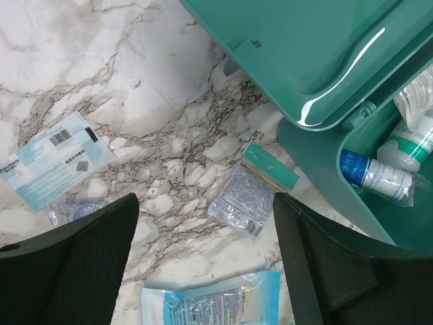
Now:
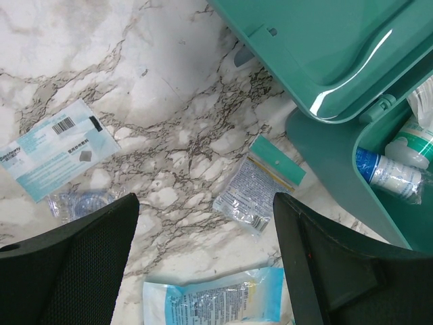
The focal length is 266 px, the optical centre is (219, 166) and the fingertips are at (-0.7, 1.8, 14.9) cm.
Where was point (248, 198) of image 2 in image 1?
[242, 203]
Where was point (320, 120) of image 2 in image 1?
[304, 129]
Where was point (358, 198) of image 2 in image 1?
[347, 202]
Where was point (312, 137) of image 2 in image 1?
[301, 143]
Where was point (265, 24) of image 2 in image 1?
[249, 36]
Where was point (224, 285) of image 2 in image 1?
[221, 289]
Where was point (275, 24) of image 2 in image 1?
[260, 35]
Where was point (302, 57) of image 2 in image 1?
[287, 68]
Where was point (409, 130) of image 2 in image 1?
[399, 133]
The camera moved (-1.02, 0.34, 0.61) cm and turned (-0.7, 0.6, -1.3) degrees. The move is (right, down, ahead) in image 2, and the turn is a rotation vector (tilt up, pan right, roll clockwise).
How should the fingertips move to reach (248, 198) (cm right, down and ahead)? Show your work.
Match in image 1: (242, 203)
Lens distortion: small
Corrected for the turn = (242, 203) rotated by (0.7, -0.6, 1.3) degrees = (238, 200)
Shift in x = 238 - 248 = -10 px
Pixels from centre = 238 - 219 = 19 px
Depth = (focal length * move right - pixels from centre * move ahead) / shift = (266 * (-1.02) - 19 * 0.61) / (-10) = (-271.32 - 11.59) / (-10) = -282.91 / (-10) = 28.3 cm
Right of the camera = (x - centre x) * depth / focal length = (248 - 219) * 28.3 / 266 = 3.1 cm
Down from the camera = (y - centre y) * depth / focal length = (198 - 166) * 28.3 / 266 = 3.4 cm
Offset = (right, down, depth) - fingertips = (3.1, 3.4, 28.3) - (-0.7, 1.8, 14.9) = (3.8, 1.6, 13.4) cm
If I closed now, would that point be between the fingertips? no
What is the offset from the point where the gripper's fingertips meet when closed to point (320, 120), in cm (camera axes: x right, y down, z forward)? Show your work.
Match in image 1: (304, 129)
Lens distortion: small
Corrected for the turn = (304, 129) rotated by (0.7, -0.6, 1.3) degrees = (302, 128)
Shift in x = 302 - 320 = -18 px
Pixels from centre = 302 - 219 = 83 px
Depth = (focal length * move right - pixels from centre * move ahead) / shift = (266 * (-1.02) - 83 * 0.61) / (-18) = (-271.32 - 50.63) / (-18) = -321.95 / (-18) = 17.9 cm
Right of the camera = (x - centre x) * depth / focal length = (320 - 219) * 17.9 / 266 = 6.8 cm
Down from the camera = (y - centre y) * depth / focal length = (120 - 166) * 17.9 / 266 = -3.1 cm
Offset = (right, down, depth) - fingertips = (6.8, -3.1, 17.9) - (-0.7, 1.8, 14.9) = (7.5, -4.9, 3.0) cm
If I closed now, would that point be between the fingertips? no
